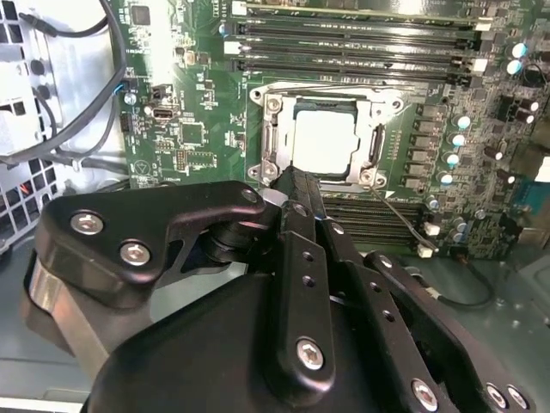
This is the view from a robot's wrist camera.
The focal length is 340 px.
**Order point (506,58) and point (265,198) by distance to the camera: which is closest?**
point (265,198)

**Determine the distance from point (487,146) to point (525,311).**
about 11.4 centimeters

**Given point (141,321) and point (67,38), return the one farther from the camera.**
point (67,38)

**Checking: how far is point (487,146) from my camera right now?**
about 24.1 centimeters

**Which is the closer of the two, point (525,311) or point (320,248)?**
point (320,248)

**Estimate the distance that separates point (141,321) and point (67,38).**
about 24.5 centimeters

